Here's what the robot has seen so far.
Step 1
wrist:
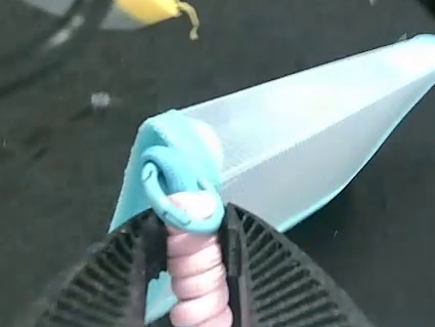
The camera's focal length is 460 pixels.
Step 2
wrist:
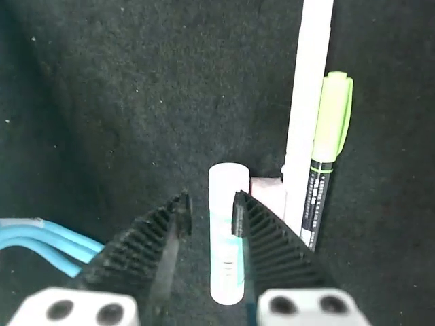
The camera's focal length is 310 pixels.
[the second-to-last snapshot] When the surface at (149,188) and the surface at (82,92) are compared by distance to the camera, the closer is the surface at (149,188).
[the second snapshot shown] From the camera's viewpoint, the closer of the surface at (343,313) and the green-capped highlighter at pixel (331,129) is the surface at (343,313).
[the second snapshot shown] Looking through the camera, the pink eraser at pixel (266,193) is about 15.6 cm away.
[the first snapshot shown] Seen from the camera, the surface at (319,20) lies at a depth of 39.2 cm.
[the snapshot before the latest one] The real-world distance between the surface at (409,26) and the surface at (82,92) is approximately 30.2 cm.
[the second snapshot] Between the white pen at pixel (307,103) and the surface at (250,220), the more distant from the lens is the white pen at pixel (307,103).
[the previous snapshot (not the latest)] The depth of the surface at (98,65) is 31.7 cm.
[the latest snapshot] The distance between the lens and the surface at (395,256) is 18.1 cm.
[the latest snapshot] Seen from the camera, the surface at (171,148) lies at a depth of 16.0 cm.
